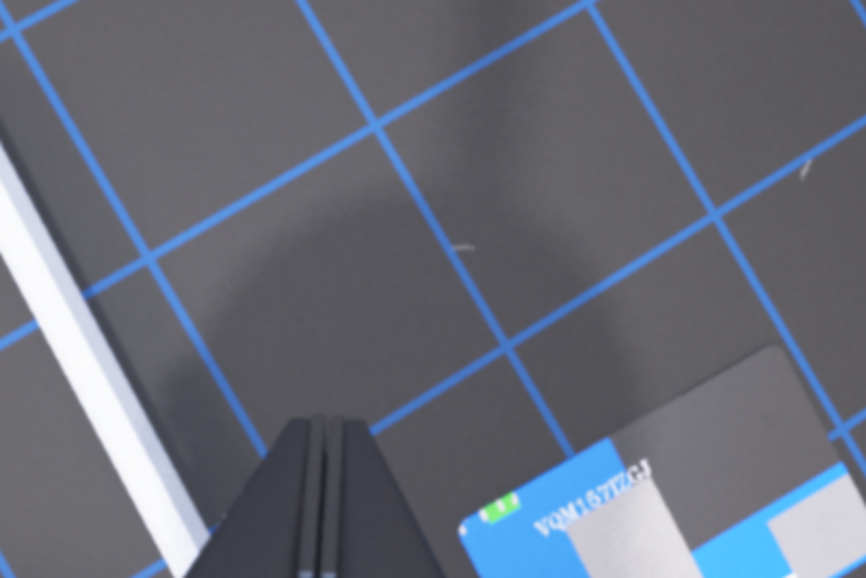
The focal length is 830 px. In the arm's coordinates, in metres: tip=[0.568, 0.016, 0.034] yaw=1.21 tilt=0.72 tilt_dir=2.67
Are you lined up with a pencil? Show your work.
Pencil: at (70, 327)
Where the gripper would land if lowered straight down: (316, 375)
Gap right in the picture ≈ -0.051 m
Gap up in the picture ≈ 0.011 m
Picture right, in the arm's axes = (cos(yaw), sin(yaw)) = (cos(1.21), sin(1.21)) = (0.353, 0.936)
Picture up, in the arm's axes = (-sin(yaw), cos(yaw)) = (-0.936, 0.353)
Move = gap right × picture right + gap up × picture up = -0.051 × (0.353, 0.936) + 0.011 × (-0.936, 0.353) = (-0.028, -0.044) m
New position = tip + move = (0.568, 0.016) + (-0.028, -0.044) = (0.540, -0.028) m
Length of the move = √((-0.028)² + (-0.044)²) = 0.052 m
Lined up (within 0.02 m)? 0.052 ≥ 0.02, so no
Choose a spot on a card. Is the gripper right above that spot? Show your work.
Card: at (670, 540)
Where the gripper would land if lowered straight down: (316, 375)
Gap right in the picture ≈ 0.081 m
Gap up in the picture ≈ -0.036 m
Picture right, in the arm's axes = (cos(yaw), sin(yaw)) = (cos(1.21), sin(1.21)) = (0.353, 0.936)
Picture up, in the arm's axes = (-sin(yaw), cos(yaw)) = (-0.936, 0.353)
Move = gap right × picture right + gap up × picture up = 0.081 × (0.353, 0.936) + (-0.036) × (-0.936, 0.353) = (0.062, 0.063) m
New position = tip + move = (0.568, 0.016) + (0.062, 0.063) = (0.630, 0.079) m
Length of the move = √(0.062² + 0.063²) = 0.088 m
Lined up (within 0.02 m)? 0.088 ≥ 0.02, so no
